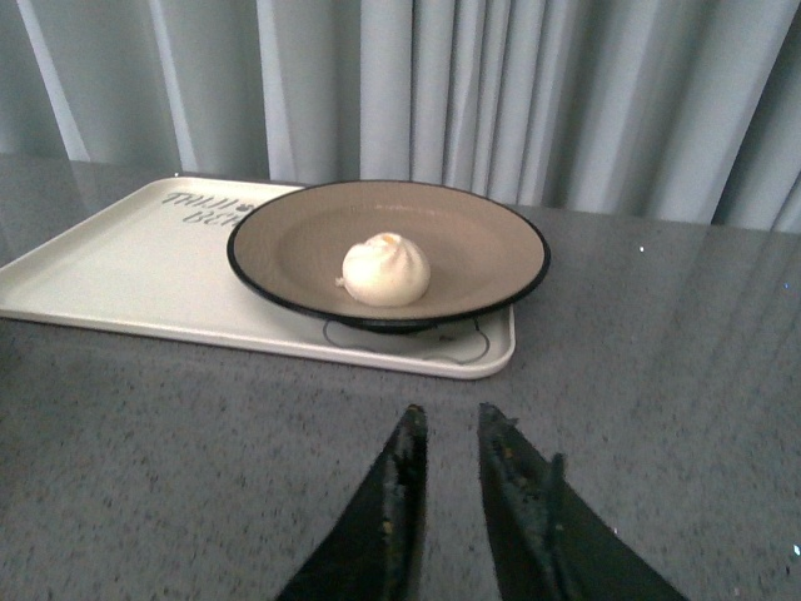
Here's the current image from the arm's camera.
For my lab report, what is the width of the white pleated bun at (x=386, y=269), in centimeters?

5.8 cm

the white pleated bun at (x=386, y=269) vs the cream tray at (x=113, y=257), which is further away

the cream tray

